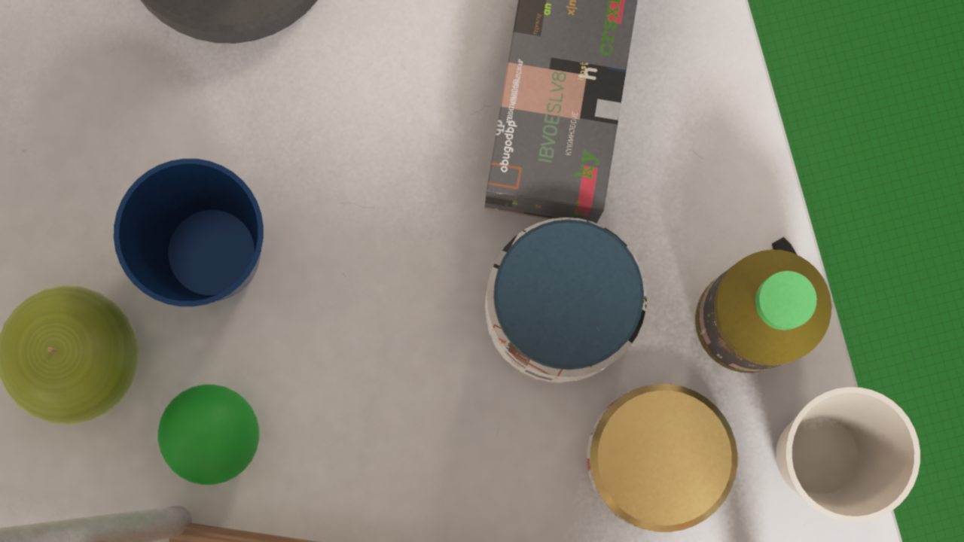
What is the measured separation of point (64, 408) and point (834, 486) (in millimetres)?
447

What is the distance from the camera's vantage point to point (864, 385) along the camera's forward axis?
1.69 meters

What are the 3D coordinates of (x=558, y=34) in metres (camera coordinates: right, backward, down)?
(0.043, -1.025, -0.134)

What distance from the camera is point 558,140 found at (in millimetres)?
1018

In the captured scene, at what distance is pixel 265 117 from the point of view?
1088 millimetres

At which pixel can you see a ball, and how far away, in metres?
(208, 434), 1.010 metres

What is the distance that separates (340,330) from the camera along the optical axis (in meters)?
1.07

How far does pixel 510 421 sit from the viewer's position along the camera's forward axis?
1.07 meters

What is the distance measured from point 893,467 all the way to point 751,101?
23.9 centimetres

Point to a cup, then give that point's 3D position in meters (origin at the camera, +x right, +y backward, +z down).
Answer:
(189, 232), at (-0.174, -1.076, -0.023)

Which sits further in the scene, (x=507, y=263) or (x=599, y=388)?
(x=599, y=388)

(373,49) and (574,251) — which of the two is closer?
(574,251)

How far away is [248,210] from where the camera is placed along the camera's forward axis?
1023mm

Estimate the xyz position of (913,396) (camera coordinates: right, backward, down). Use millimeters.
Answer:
(402, -1684, 117)

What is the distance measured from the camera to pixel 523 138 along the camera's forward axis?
3.339 ft

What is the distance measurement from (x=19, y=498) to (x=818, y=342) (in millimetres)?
471

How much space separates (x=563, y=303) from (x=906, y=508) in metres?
0.80

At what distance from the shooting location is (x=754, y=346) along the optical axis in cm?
97.6
